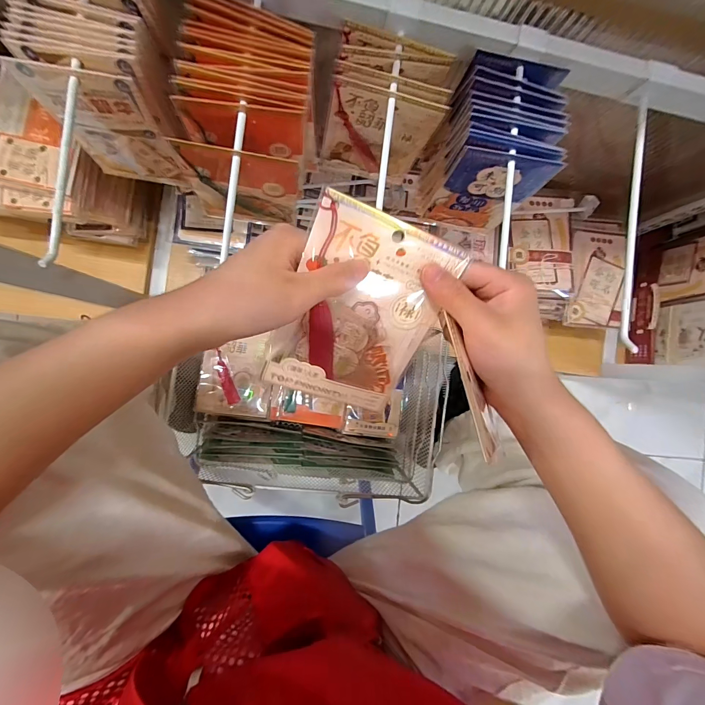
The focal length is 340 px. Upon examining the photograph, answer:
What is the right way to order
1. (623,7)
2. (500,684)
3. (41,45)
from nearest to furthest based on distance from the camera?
1. (41,45)
2. (500,684)
3. (623,7)

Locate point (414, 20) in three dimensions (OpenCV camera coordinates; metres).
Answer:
(0.051, -0.275, 0.282)

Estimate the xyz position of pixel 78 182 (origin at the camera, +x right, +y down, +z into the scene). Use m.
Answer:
(-0.327, -0.203, 0.406)

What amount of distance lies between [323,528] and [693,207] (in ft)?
2.578

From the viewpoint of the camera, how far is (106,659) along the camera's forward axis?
270 mm

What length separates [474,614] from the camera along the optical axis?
30.2cm

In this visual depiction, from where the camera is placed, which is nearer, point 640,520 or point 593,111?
point 640,520

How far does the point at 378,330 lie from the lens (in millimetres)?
239

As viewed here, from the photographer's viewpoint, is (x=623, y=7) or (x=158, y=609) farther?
(x=623, y=7)

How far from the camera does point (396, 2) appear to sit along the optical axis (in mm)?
273

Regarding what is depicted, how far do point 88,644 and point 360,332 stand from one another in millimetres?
315

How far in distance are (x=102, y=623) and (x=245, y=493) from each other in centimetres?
17.0

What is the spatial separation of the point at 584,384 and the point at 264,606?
809 mm

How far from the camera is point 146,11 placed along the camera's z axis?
268mm

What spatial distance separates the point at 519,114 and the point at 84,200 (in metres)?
0.493

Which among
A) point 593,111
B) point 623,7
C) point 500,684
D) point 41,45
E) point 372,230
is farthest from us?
point 593,111

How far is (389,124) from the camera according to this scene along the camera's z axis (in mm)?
288

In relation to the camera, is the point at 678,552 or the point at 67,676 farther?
the point at 67,676

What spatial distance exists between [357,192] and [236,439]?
419mm

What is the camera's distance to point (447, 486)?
629 millimetres

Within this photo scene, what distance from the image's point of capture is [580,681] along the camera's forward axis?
270 mm

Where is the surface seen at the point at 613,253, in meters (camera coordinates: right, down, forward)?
(0.458, -0.174, 0.598)

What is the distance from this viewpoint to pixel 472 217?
390mm
